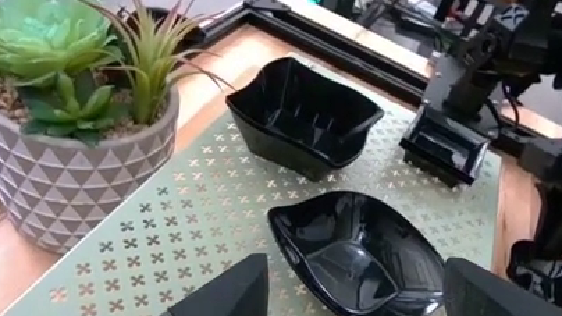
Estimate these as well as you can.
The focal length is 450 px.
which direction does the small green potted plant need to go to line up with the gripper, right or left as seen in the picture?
right
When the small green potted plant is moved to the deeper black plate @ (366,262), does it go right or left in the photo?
right
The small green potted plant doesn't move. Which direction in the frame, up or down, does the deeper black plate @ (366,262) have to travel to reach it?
up
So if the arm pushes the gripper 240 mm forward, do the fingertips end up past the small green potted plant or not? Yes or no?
yes
